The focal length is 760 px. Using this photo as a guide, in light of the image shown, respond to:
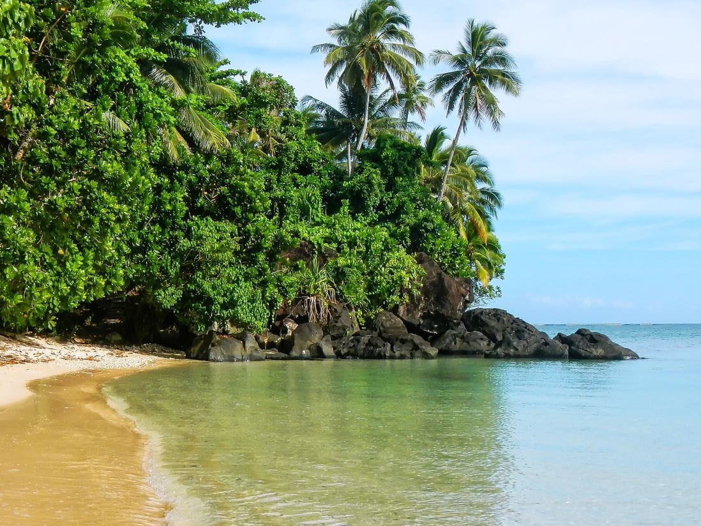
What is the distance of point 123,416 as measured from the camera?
34.9 feet

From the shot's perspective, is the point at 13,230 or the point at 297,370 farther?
the point at 297,370

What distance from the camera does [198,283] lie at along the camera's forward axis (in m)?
23.8

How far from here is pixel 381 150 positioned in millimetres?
33430

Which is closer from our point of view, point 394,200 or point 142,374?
point 142,374

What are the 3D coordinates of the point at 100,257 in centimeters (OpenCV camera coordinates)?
(-603, -13, 1807)

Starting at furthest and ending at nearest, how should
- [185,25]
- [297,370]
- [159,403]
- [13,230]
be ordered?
1. [185,25]
2. [297,370]
3. [13,230]
4. [159,403]

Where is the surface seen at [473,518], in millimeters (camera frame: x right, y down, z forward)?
(947, 1970, 5778)

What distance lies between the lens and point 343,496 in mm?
6316

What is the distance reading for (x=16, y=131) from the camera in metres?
16.5

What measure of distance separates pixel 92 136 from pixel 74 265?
310 cm

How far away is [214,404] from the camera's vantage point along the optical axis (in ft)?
41.5

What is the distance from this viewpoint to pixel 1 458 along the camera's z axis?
684 cm

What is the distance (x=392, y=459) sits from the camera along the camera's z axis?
8.15m

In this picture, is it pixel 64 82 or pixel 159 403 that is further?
pixel 64 82

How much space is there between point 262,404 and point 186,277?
12.2 m

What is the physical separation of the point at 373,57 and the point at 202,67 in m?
12.3

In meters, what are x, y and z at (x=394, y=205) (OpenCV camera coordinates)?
(1.89, -2.46, 32.56)

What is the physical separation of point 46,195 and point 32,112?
216cm

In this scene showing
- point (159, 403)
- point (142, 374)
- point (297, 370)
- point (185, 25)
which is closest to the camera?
point (159, 403)

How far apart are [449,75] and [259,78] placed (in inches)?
359

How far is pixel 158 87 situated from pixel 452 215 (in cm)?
2229

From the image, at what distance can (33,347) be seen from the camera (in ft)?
66.6
